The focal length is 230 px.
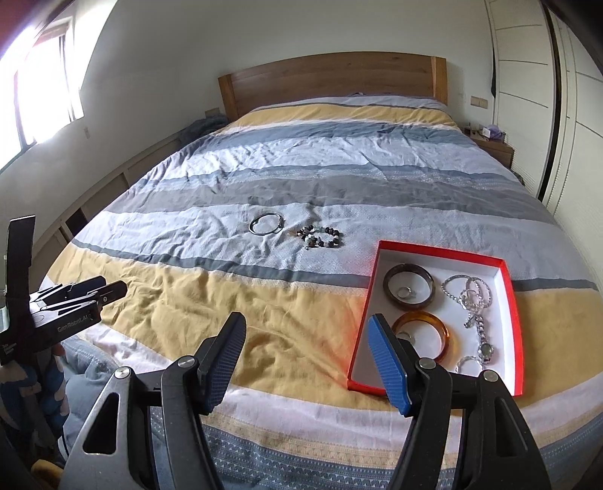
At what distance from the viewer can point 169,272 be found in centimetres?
39.1

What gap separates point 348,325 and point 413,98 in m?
1.624

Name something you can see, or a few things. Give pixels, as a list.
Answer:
- beaded bracelet (321,237)
- thin metal hoop (266,224)

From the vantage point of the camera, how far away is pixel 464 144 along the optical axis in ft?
2.525

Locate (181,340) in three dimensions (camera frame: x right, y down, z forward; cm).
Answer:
(-17.7, 11.8, 27.9)

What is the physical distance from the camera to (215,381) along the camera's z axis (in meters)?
0.065

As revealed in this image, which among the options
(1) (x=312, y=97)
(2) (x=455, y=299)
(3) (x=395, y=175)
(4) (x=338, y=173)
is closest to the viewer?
(2) (x=455, y=299)

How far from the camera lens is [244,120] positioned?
1.381 metres

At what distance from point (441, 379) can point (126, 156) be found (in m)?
2.007

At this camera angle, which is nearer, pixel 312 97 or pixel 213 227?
pixel 213 227

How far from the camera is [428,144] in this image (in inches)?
30.52

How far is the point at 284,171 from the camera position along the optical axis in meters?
0.667

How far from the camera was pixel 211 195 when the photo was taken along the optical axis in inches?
24.00

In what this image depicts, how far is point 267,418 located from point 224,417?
0.051 meters

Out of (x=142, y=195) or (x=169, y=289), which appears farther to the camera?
(x=142, y=195)

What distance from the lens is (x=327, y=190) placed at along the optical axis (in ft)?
1.738

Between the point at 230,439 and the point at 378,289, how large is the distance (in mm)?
264

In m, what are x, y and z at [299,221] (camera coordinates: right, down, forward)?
(-0.015, -0.069, 0.449)
